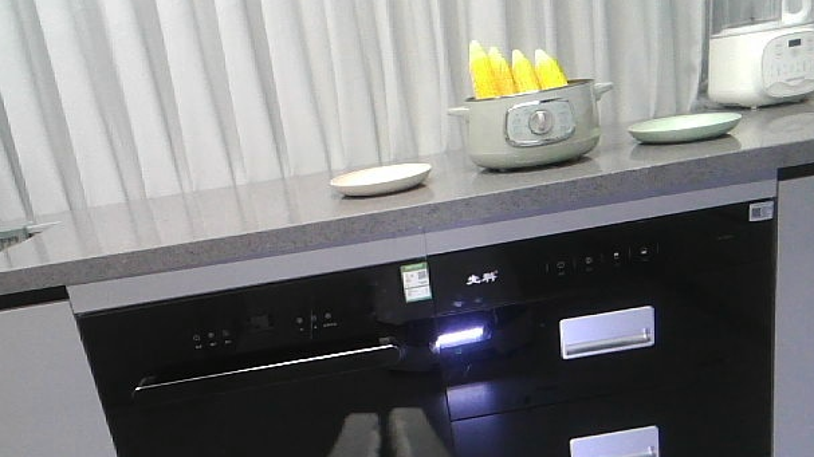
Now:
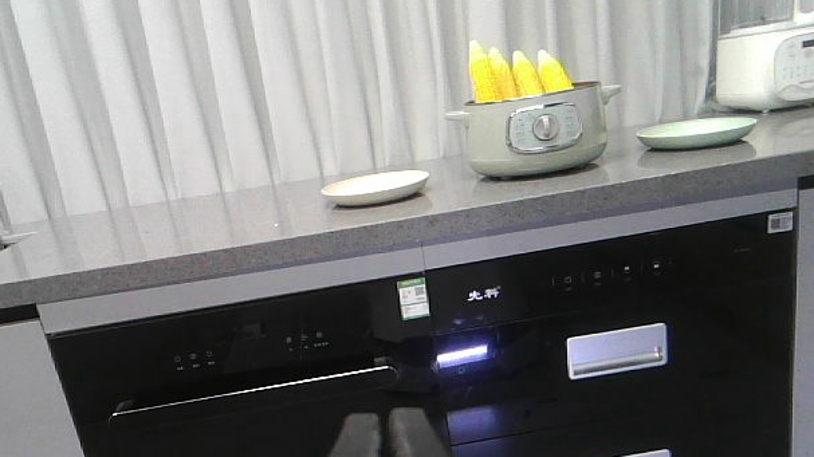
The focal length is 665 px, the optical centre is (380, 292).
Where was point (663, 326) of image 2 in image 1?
[650, 309]
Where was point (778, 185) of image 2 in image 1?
[759, 176]
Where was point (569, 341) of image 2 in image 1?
[562, 322]
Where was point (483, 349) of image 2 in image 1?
[480, 330]
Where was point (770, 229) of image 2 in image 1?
[751, 218]
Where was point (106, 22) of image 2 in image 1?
[125, 22]
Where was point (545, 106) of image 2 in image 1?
[540, 102]
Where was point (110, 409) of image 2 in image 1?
[133, 384]
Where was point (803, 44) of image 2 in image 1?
[790, 43]
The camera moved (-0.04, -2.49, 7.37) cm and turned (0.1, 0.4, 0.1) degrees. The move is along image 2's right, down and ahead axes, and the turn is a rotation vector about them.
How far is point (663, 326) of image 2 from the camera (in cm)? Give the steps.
In image 1: (650, 309)
Lens distortion: small
Without the rotation = (650, 309) rotated by (-0.1, -0.4, -0.1) degrees = (645, 310)
Parallax in x = 645 − 663 = -18 px
Pixels from centre = 645 − 380 = 265 px
Depth = (focal length × move right − pixels from centre × move ahead) ÷ parallax = (665 × (-0.04) − 265 × 7.37) ÷ (-18) = (-26.6 − 1953.05) ÷ (-18) = -1979.65 ÷ (-18) = 110.0 cm
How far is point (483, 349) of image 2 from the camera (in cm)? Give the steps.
In image 1: (480, 330)
Lens distortion: small
Without the rotation = (480, 330) rotated by (-0.1, -0.4, -0.1) degrees = (475, 331)
Parallax in y = 331 − 349 = -18 px
Pixels from centre = 331 − 292 = 39 px
Depth = (focal length × move down − pixels from centre × move ahead) ÷ parallax = (665 × (-2.49) − 39 × 7.37) ÷ (-18) = (-1655.85 − 287.43) ÷ (-18) = -1943.28 ÷ (-18) = 108.0 cm
